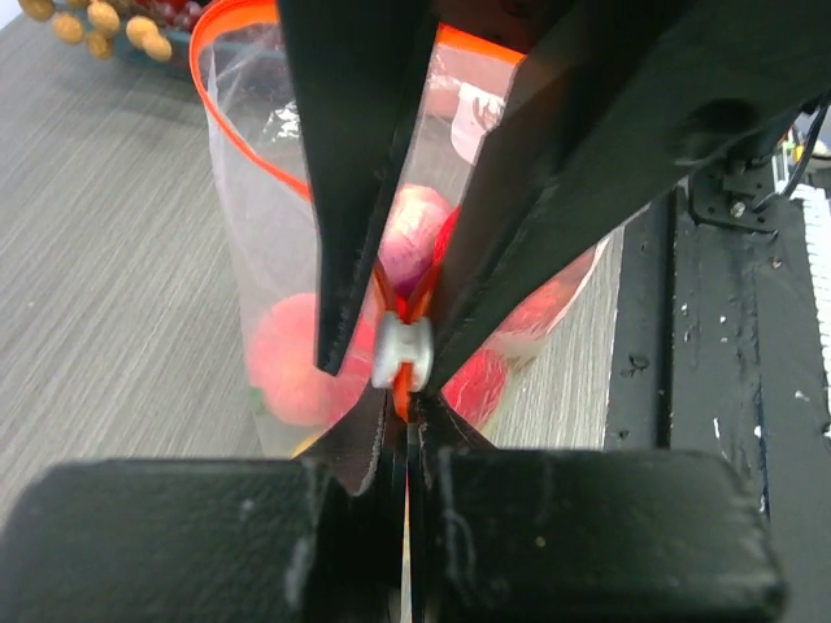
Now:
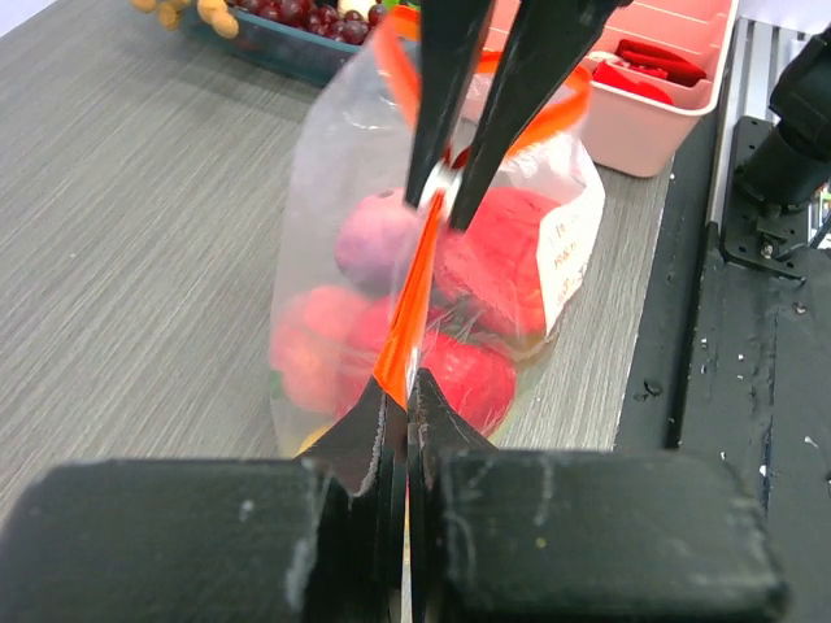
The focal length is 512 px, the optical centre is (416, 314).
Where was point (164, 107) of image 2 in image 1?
[109, 139]
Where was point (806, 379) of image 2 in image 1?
[791, 333]
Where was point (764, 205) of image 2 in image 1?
[728, 163]
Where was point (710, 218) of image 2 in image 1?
[677, 183]
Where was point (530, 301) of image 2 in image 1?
moved
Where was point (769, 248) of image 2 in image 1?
[738, 205]
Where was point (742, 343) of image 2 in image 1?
[722, 305]
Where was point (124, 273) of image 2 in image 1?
[86, 316]
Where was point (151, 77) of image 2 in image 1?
[92, 110]
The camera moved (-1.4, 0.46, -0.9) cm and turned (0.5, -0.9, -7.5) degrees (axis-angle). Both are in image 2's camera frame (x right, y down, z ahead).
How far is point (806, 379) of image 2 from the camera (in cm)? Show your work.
Same point in image 1: (791, 333)
Lens distortion: small
Without the rotation = (791, 333) rotated by (-0.5, 0.9, 7.5) degrees = (798, 388)
Disparity in y = 388 - 379 = 9 px, too small to triangulate
Depth ≈ 38.0 cm
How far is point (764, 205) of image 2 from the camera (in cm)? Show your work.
Same point in image 1: (728, 163)
Lens distortion: small
Without the rotation = (728, 163) rotated by (-0.5, 0.9, 7.5) degrees = (755, 209)
Disparity in x = 755 - 764 = -9 px, too small to triangulate
Depth ≈ 45.6 cm
